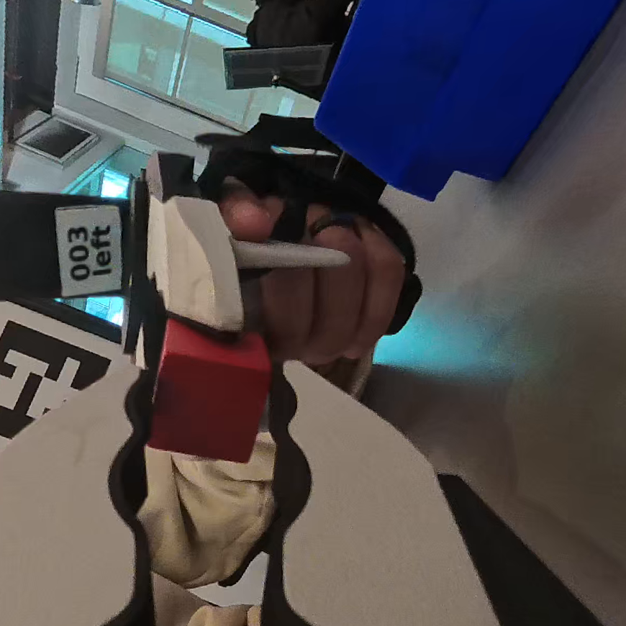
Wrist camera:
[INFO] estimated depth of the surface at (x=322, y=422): 105mm
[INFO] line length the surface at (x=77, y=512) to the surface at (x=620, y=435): 134mm
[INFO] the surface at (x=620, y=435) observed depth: 155mm
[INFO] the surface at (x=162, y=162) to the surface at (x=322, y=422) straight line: 119mm
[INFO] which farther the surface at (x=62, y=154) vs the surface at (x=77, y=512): the surface at (x=62, y=154)
